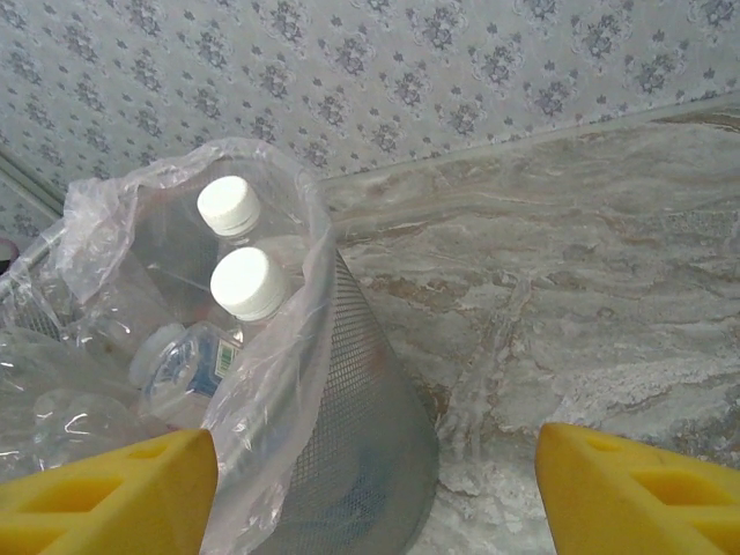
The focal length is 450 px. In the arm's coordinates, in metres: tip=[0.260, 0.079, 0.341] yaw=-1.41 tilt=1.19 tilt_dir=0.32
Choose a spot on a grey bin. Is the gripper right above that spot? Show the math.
Grey bin: pixel (370, 382)
Where the gripper would land: below the image
Error right in the image ≈ -0.053 m
Error up in the image ≈ 0.089 m
Image right, in the arm's axes = (cos(yaw), sin(yaw)) = (cos(-1.41), sin(-1.41)) = (0.160, -0.987)
Image up, in the arm's axes = (-sin(yaw), cos(yaw)) = (0.987, 0.160)
Move = error right * image right + error up * image up = -0.053 * (0.160, -0.987) + 0.089 * (0.987, 0.160) = (0.079, 0.067) m
Goal = tip + move = (0.260, 0.079) + (0.079, 0.067) = (0.339, 0.146) m
Length of the move = sqrt(0.079^2 + 0.067^2) = 0.104 m
Lined up (within 0.02 m)? 0.104 >= 0.02, so no
